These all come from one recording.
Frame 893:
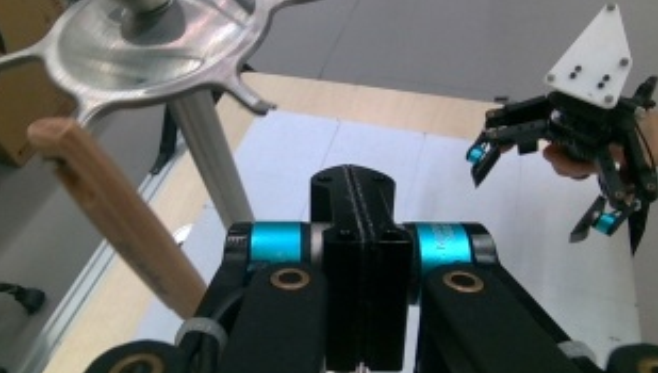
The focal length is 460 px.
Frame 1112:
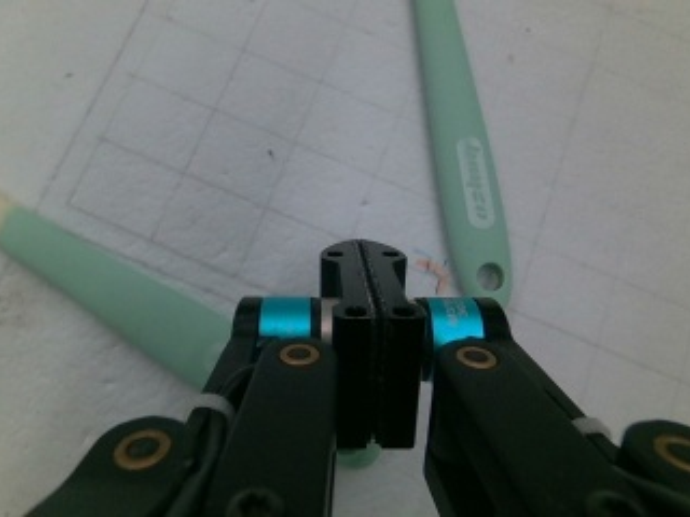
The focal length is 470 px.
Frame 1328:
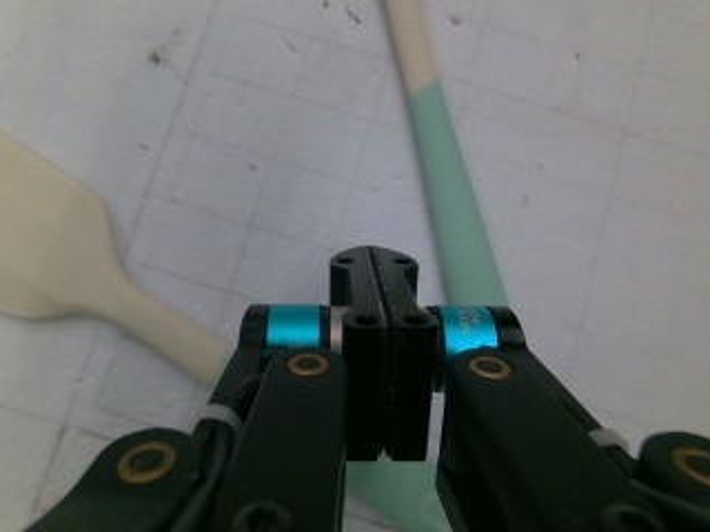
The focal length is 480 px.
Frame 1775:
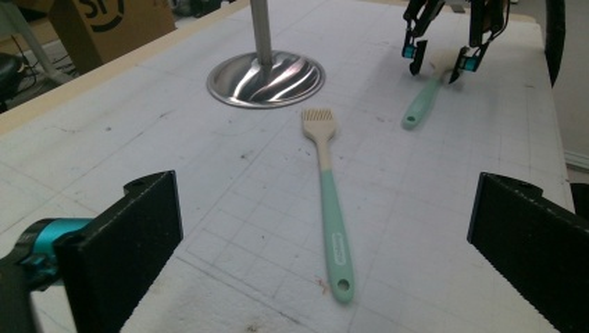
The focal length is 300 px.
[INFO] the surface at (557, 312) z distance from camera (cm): 7
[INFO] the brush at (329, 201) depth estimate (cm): 23
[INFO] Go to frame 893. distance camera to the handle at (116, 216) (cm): 16
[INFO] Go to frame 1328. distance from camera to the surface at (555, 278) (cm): 14
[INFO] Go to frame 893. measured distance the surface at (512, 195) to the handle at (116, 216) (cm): 52
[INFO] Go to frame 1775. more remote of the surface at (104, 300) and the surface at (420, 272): surface at (420, 272)
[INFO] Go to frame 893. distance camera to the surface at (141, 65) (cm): 15
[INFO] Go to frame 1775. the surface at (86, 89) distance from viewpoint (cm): 38
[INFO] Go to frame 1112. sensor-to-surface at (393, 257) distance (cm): 9
